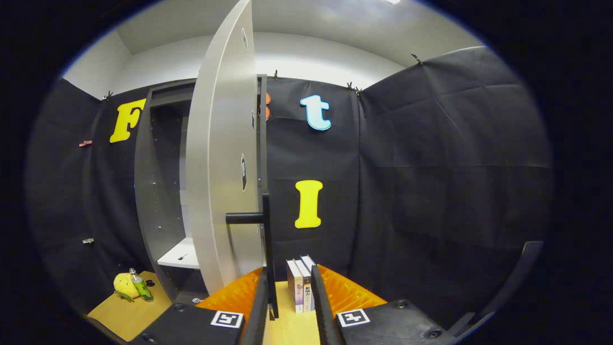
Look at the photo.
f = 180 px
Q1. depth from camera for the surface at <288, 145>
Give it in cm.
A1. About 97.6 centimetres

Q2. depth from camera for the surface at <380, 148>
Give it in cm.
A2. About 97.4 centimetres

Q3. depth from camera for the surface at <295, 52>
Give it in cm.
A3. About 109.2 centimetres

